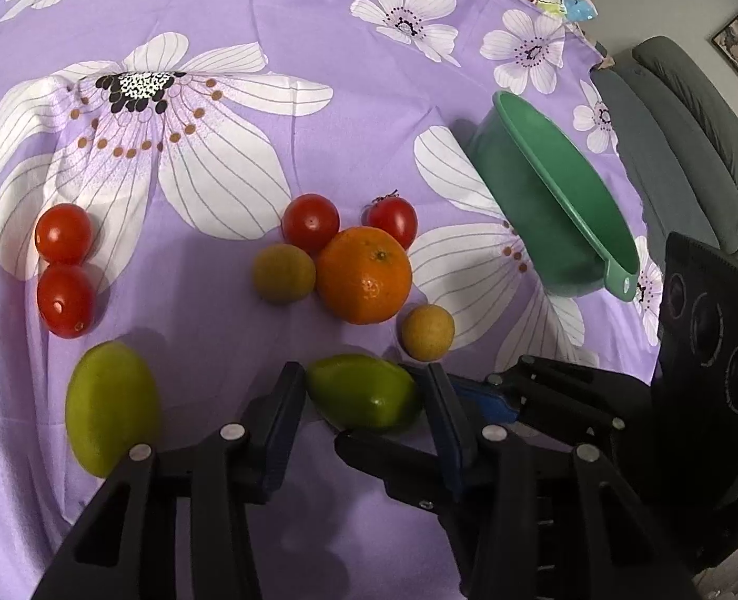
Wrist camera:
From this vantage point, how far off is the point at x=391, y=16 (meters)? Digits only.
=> 0.400
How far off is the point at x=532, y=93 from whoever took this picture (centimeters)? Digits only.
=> 56.5
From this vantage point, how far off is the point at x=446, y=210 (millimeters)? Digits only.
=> 199
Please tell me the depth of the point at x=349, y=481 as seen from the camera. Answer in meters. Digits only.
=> 0.115
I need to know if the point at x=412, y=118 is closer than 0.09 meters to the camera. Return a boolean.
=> false
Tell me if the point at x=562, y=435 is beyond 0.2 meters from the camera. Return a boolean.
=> false
